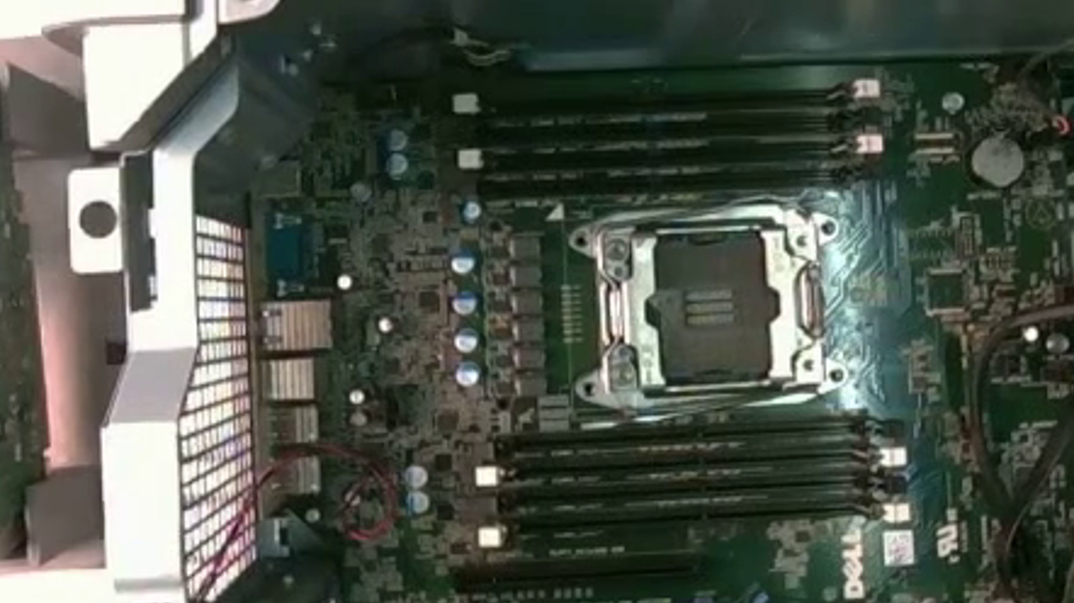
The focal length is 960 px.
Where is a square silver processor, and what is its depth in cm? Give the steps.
Position in the image: (710, 290)
Edge pixels: (601, 314), (821, 299)
Apparent size = sqrt((821 - 601)^2 + (314 - 299)^2) = 221 px
Actual size ≈ 8.3 cm
Distance from the camera = focal length * actual size / apparent size = 960 * 8.3 / 221 = 36.1 cm
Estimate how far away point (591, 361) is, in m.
0.360
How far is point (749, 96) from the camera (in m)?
0.363
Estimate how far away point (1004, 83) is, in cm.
36.9
